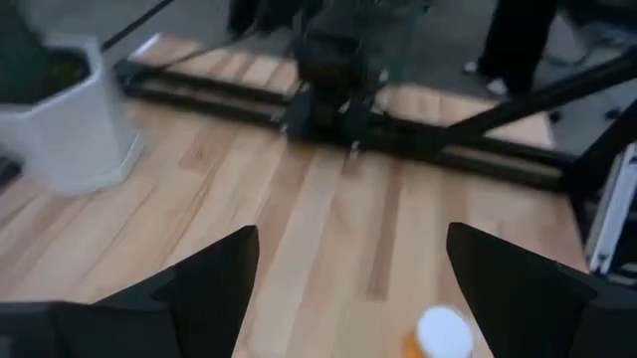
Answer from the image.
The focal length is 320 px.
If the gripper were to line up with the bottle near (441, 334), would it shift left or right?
Right.
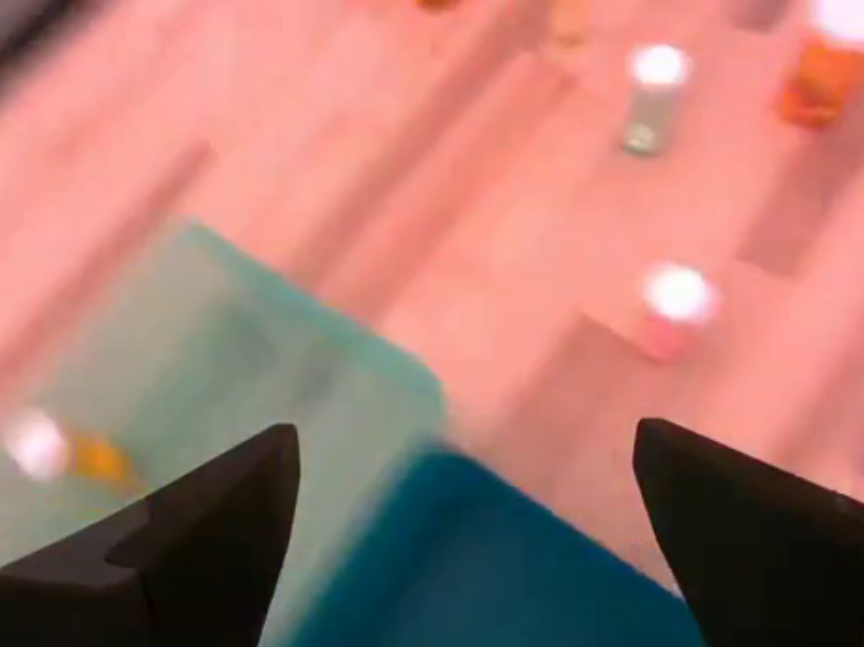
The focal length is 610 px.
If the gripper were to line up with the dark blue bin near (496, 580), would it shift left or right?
Right.
